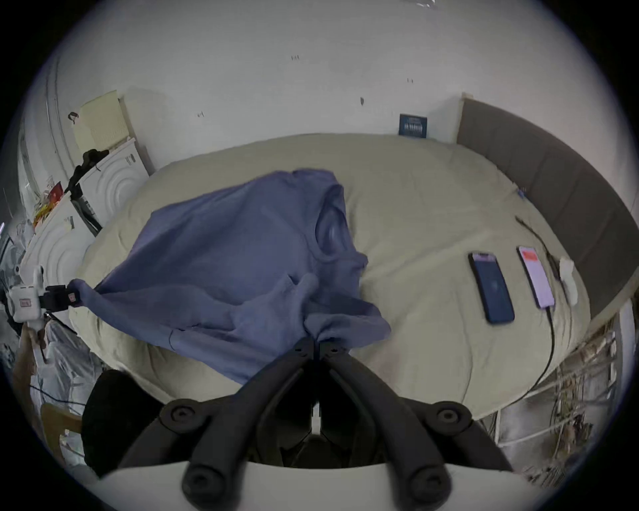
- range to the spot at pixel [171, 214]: 451 mm
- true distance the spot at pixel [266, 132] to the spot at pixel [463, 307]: 1226 mm
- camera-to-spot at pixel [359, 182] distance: 476 mm
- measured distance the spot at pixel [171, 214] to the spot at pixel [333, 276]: 523 mm
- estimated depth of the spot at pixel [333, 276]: 276 mm
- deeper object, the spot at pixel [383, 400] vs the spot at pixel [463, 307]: the spot at pixel [463, 307]
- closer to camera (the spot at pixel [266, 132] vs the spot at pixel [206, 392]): the spot at pixel [206, 392]
